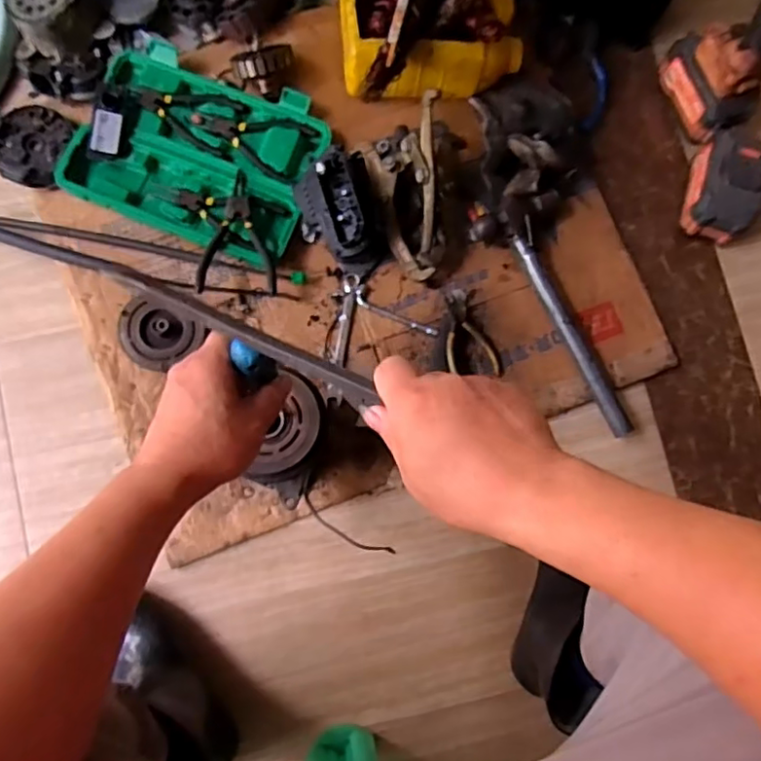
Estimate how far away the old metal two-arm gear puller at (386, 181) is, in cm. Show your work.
Edges: (424, 94), (429, 281)
Actual size ≈ 22.9 cm
Apparent size = √((429 - 424)² + (281 - 94)²) = 187 px
Focal length ≈ 600 px
Depth = focal length · actual size / apparent size = 600 · 22.9 / 187 = 73.5 cm
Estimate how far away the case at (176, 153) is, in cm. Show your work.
Edges: (74, 134), (298, 223)
Actual size ≈ 30.8 cm
Apparent size = √((298 - 74)² + (223 - 134)²) = 241 px
Depth = focal length · actual size / apparent size = 600 · 30.8 / 241 = 76.7 cm
